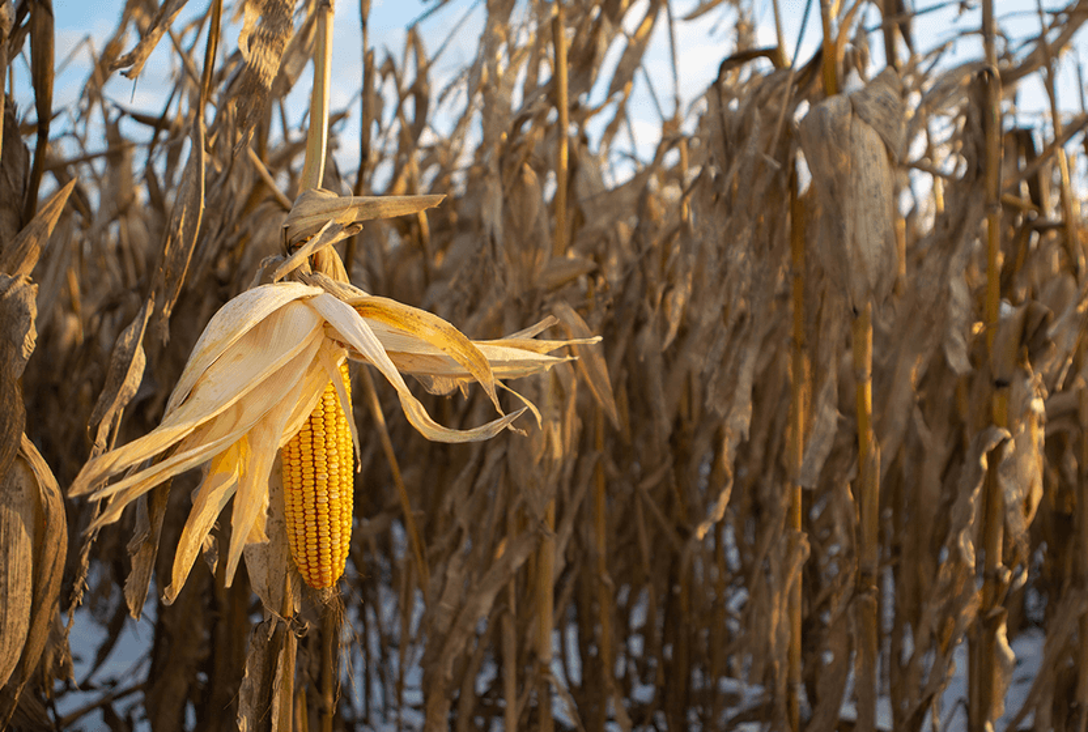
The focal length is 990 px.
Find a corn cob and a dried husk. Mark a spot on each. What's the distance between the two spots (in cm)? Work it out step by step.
Corn cob: at (321, 489), depth ≈ 66.7 cm
Dried husk: at (857, 186), depth ≈ 104.7 cm
Gap across the image ≈ 55.4 cm
Depth gap = 104.7 − 66.7 = 38.0 cm
Distance = √(gap across the image² + depth gap²) = √(55.4² + 38.0²) = 67.2 cm
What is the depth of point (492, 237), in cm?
122.5
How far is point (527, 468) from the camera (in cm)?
120.5
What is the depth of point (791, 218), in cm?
121.2
